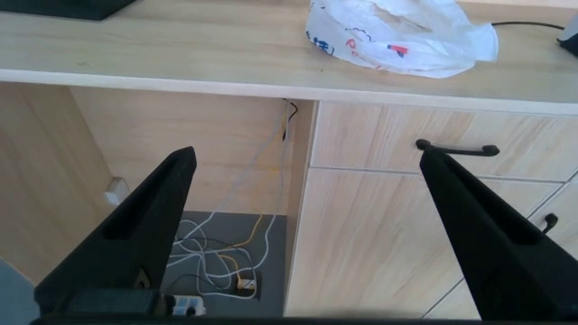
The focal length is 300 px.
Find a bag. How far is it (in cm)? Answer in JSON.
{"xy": [396, 36], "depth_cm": 39.0}
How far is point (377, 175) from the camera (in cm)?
49.8
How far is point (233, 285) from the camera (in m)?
1.108
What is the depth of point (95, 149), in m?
1.044
